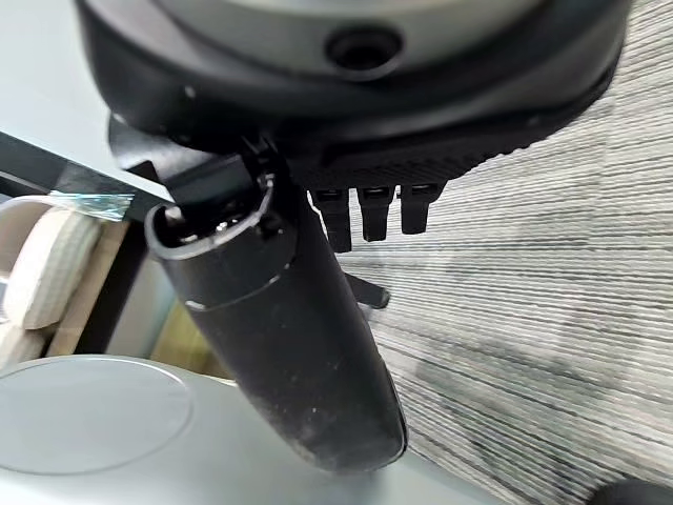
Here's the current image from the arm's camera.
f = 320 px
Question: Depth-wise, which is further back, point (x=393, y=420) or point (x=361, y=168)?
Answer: I'd go with point (x=393, y=420).

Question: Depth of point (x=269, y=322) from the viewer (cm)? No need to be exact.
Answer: Roughly 6 cm.

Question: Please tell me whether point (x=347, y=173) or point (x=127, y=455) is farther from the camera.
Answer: Point (x=127, y=455), by depth.

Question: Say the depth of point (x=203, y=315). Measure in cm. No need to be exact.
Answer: Depth: 6 cm.

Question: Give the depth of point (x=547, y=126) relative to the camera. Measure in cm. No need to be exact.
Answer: Around 6 cm.

